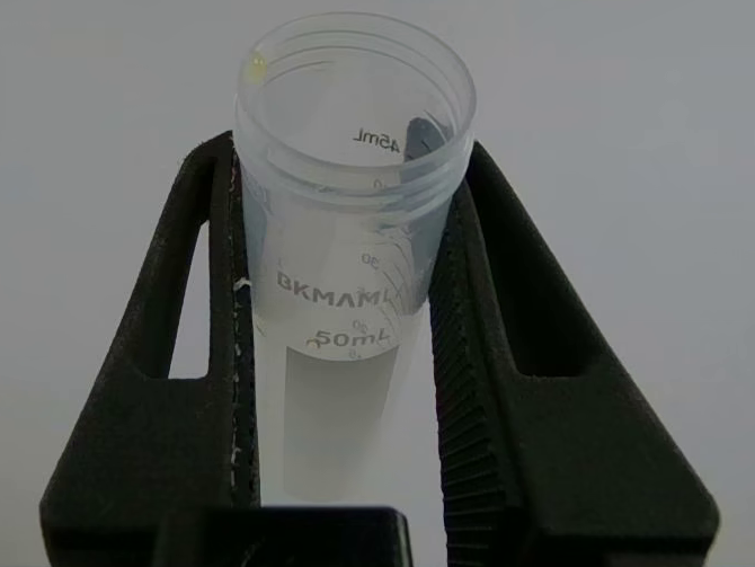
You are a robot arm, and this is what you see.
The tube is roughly four centimetres across.
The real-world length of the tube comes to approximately seven centimetres.
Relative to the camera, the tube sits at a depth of sixteen centimetres.
